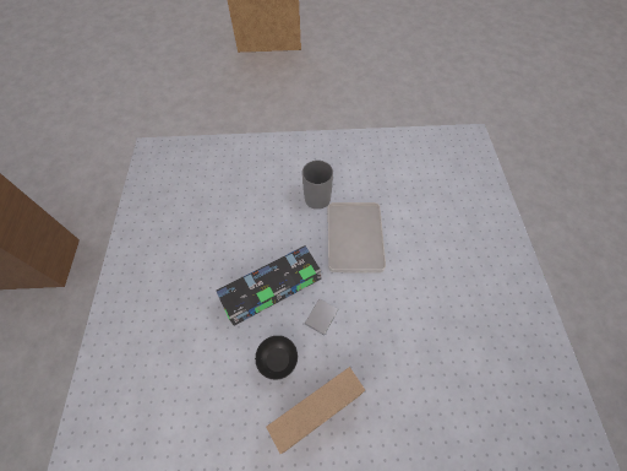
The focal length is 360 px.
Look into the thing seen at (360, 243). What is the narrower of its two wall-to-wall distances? 0.148 m
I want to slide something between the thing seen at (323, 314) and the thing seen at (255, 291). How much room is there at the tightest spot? 0.046 m
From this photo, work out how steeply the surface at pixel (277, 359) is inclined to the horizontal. 0 degrees
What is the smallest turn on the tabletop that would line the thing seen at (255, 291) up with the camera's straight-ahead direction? 62 degrees
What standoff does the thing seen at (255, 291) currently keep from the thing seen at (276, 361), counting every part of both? 0.077 m
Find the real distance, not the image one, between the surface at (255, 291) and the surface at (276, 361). 0.172 m
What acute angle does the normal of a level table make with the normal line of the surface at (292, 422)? 0 degrees
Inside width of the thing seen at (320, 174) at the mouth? 0.081 m
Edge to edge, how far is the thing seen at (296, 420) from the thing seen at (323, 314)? 0.101 m
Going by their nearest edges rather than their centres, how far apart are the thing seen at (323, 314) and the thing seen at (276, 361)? 0.059 m
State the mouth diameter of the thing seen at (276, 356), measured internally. 0.096 m
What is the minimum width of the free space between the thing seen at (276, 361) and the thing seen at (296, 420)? 0.065 m
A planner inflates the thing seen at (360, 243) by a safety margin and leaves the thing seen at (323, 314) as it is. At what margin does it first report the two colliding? 0.085 m
